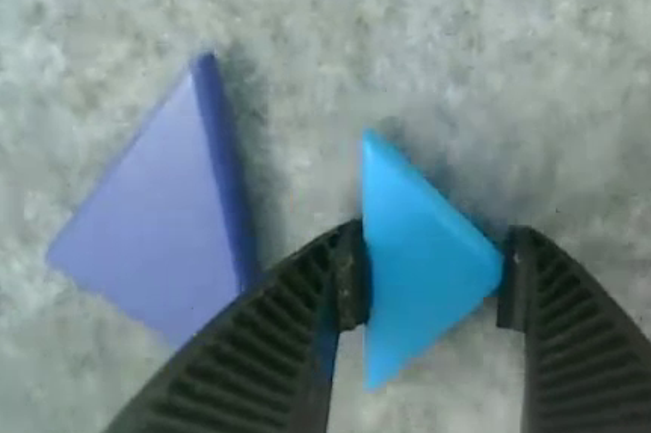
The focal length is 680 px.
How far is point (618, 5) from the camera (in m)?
0.117
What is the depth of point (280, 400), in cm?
8.6
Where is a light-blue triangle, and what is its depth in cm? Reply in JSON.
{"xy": [437, 267], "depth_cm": 11.7}
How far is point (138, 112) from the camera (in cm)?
12.7
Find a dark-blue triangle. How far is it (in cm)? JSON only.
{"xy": [157, 242], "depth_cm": 12.6}
